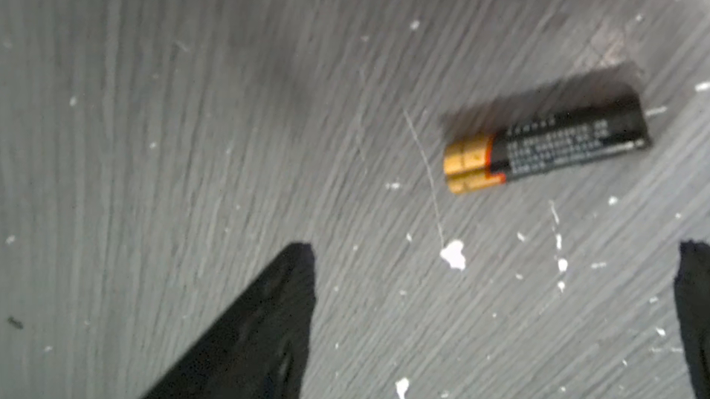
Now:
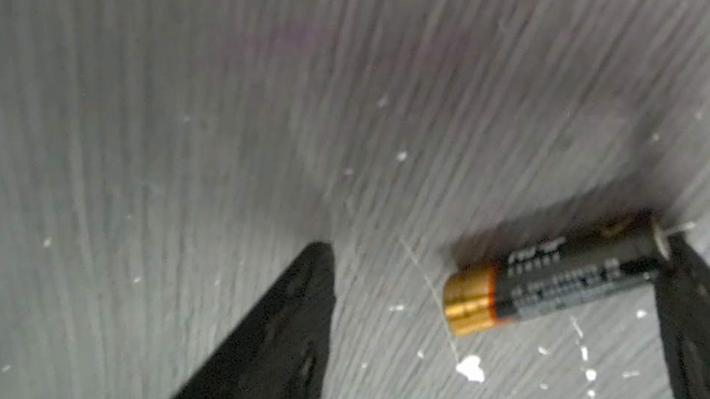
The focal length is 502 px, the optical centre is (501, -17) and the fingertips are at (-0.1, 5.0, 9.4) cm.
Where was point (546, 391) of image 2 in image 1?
[521, 282]
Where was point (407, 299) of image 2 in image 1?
[403, 177]
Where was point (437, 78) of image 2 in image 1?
out of view
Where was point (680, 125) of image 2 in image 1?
[660, 7]
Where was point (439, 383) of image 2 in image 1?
[423, 269]
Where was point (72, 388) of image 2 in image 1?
[72, 265]
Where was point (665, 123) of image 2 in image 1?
[647, 5]
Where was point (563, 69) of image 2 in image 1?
out of view
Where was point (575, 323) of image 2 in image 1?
[553, 208]
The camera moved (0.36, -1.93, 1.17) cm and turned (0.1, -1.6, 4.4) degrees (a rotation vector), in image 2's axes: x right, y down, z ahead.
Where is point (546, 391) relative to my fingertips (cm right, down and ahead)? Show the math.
In image 1: (521, 282)
Lens distortion: small
Corrected for the turn = (521, 282) rotated by (-0.1, 1.6, -4.4) degrees = (558, 281)
Parallax in y = 281 - 391 = -110 px
Pixels from centre = 281 - (-17) = 298 px
Depth = (focal length × move down - pixels from centre × move ahead) / parallax = (502 × (-1.93) - 298 × 1.17) / (-110) = (-968.86 - 348.66) / (-110) = -1317.52 / (-110) = 12.0 cm
Right of the camera ≈ 1.1 cm
Down from the camera ≈ 9.2 cm
From the fingertips = (right, down, depth) - fingertips = (1.1, 9.2, 12.0) - (-0.1, 5.0, 9.4) = (1.2, 4.2, 2.6) cm
Between the fingers? no
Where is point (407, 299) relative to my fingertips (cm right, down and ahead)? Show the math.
In image 1: (403, 177)
Lens distortion: small
Corrected for the turn = (403, 177) rotated by (-0.1, 1.6, -4.4) degrees = (433, 183)
Parallax in y = 183 - 299 = -116 px
Pixels from centre = 183 - (-17) = 200 px
Depth = (focal length × move down - pixels from centre × move ahead) / parallax = (502 × (-1.93) - 200 × 1.17) / (-116) = (-968.86 - 234) / (-116) = -1202.86 / (-116) = 10.4 cm
Right of the camera ≈ -1.9 cm
Down from the camera ≈ 6.2 cm
From the fingertips = (right, down, depth) - fingertips = (-1.9, 6.2, 10.4) - (-0.1, 5.0, 9.4) = (-1.8, 1.2, 1.0) cm
Between the fingers? maybe
